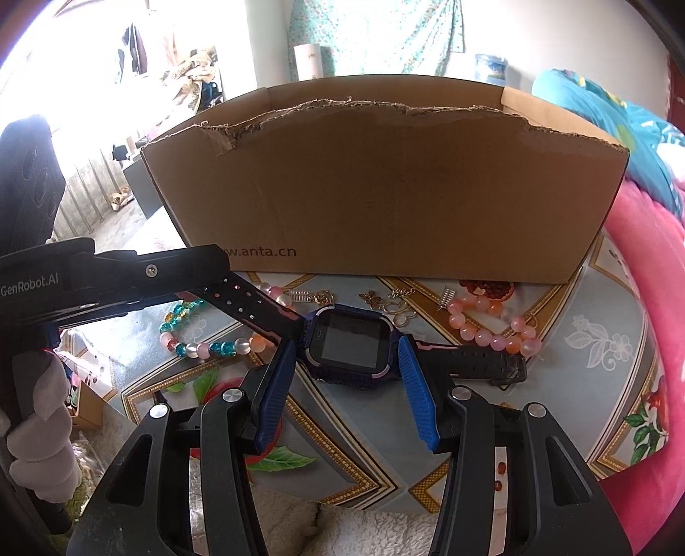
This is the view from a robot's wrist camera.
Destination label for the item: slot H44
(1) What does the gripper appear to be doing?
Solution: It appears to be picking up or putting down an item at a table.
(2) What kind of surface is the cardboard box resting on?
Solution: It is resting on a table covered with a grey patterned cloth showing fruit, leaves and gold-coloured bands.
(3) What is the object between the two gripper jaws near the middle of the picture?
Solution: It is a dark smartwatch with a square screen and a strap.
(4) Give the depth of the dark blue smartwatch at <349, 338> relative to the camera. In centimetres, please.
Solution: 12.9 centimetres
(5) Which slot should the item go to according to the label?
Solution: The item should go to slot H44.
